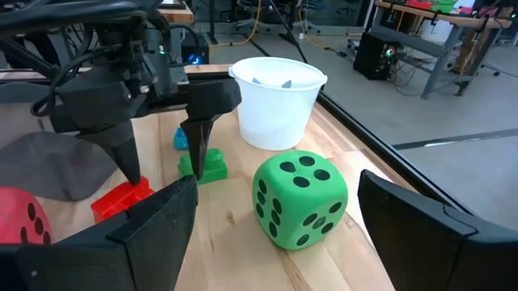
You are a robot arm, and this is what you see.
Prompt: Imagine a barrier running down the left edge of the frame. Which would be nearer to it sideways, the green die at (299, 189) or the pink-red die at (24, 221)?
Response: the pink-red die

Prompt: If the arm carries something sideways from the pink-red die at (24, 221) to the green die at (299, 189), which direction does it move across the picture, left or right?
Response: right

